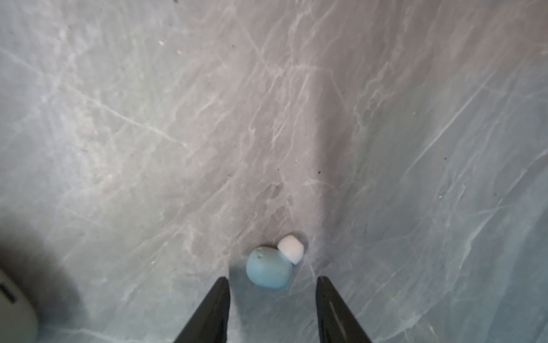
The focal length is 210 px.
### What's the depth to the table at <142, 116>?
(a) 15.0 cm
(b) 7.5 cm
b

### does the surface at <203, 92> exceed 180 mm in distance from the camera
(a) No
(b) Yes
a

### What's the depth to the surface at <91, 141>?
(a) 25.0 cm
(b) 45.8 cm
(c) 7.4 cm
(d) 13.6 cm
c

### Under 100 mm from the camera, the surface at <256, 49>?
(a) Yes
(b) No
a

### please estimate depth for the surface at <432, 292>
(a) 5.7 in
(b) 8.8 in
a

